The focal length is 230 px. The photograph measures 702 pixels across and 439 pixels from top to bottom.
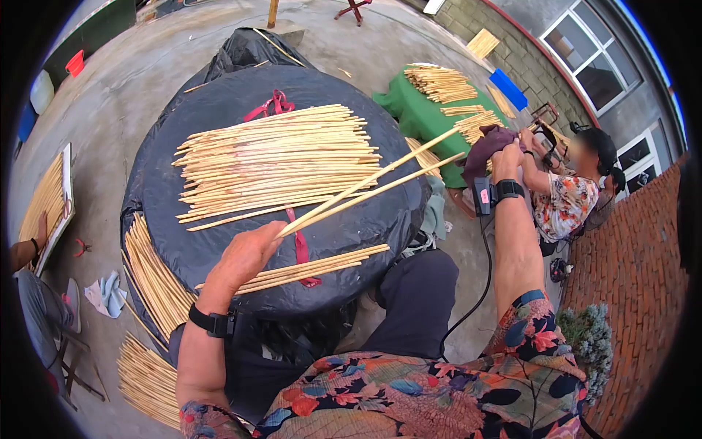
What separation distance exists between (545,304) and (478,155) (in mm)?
338

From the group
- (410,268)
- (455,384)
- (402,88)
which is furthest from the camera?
(402,88)

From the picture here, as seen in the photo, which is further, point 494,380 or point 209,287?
point 209,287

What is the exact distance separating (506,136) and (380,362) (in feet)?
1.625

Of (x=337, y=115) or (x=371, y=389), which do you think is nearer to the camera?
(x=371, y=389)

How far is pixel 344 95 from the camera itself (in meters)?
0.769

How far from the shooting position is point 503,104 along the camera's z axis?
1867mm

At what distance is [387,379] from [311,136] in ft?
2.019

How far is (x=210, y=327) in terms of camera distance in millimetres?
242

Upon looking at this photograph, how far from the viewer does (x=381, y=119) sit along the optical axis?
780 millimetres

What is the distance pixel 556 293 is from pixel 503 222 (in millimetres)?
1767

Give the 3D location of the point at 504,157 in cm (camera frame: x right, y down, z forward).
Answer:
(30.0, -11.8, 35.6)

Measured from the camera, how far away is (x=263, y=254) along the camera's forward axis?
12.59 inches

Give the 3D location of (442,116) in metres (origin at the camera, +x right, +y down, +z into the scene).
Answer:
(0.461, -0.507, 0.989)

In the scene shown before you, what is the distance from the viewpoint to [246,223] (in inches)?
21.03

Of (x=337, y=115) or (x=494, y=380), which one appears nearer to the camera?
(x=494, y=380)

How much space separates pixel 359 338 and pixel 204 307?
633 mm

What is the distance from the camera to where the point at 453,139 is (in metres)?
1.010

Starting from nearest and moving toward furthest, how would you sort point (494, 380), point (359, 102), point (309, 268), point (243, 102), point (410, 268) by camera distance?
point (494, 380) → point (410, 268) → point (309, 268) → point (243, 102) → point (359, 102)

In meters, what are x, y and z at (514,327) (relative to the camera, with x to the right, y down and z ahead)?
(0.191, 0.129, 0.187)

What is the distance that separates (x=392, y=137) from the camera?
75.9 centimetres

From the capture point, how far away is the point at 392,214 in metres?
0.650

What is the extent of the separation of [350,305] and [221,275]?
0.582 meters
